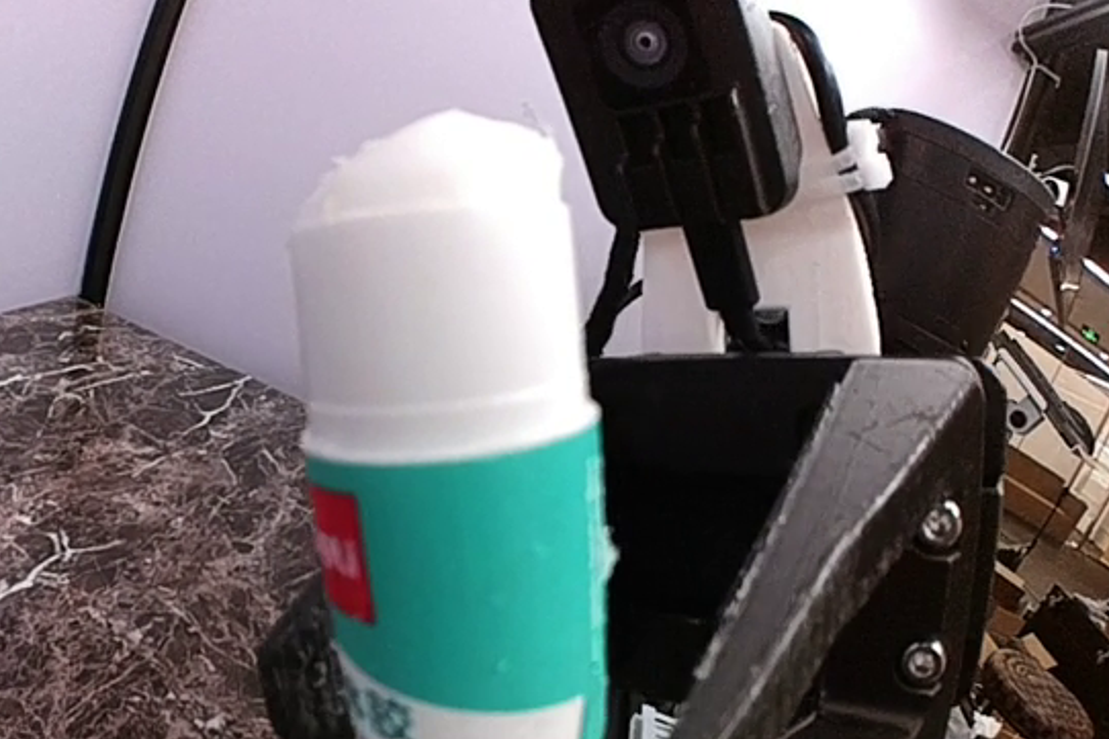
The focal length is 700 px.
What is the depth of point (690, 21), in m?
0.096
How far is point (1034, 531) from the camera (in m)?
3.678
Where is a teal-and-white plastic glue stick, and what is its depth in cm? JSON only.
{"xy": [453, 443], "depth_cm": 4.5}
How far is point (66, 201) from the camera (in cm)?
75.6
